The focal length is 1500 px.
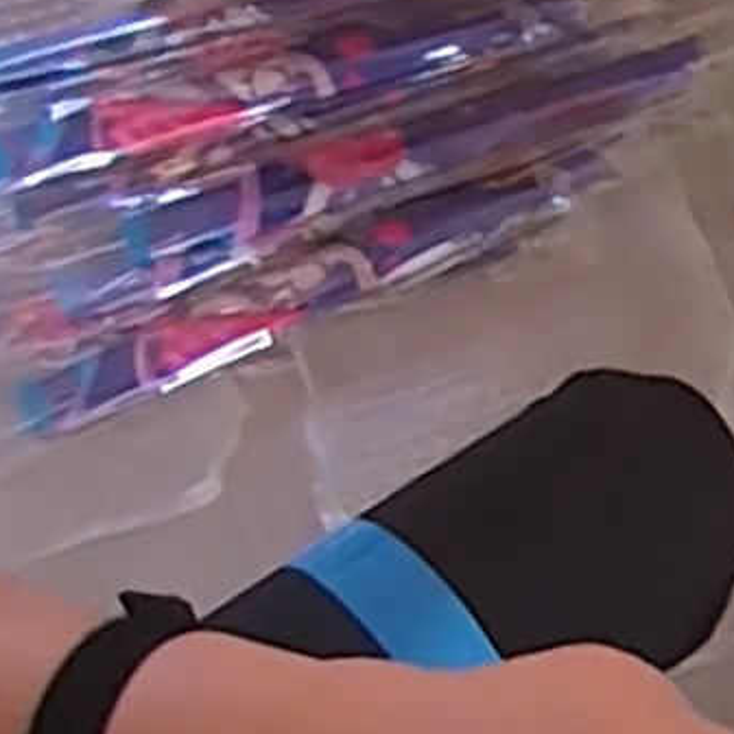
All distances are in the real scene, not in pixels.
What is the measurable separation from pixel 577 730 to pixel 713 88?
3.267 ft

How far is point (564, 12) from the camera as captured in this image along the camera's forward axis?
1.26 meters

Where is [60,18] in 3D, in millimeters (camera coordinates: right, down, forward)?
(-272, -312, 1362)

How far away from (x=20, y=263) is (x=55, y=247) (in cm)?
3.2

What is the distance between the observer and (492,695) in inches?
14.50

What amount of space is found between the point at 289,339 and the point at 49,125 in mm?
268

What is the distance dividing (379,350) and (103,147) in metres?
0.28

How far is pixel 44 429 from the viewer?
124.4cm

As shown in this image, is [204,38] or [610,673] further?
[204,38]

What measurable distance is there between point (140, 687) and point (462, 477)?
38.4 centimetres

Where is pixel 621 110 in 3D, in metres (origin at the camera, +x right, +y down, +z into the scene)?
(0.216, -0.218, 1.257)

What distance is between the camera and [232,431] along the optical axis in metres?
1.23

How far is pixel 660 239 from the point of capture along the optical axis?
1210mm

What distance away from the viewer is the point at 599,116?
4.143ft

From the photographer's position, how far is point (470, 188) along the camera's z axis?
123.7 cm

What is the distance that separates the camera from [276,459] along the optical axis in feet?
4.04

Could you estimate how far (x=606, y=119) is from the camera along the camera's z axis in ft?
4.13

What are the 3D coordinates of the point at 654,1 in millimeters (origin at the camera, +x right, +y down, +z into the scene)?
(246, -315, 1259)

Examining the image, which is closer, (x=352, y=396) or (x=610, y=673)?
(x=610, y=673)

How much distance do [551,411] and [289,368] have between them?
1.602ft
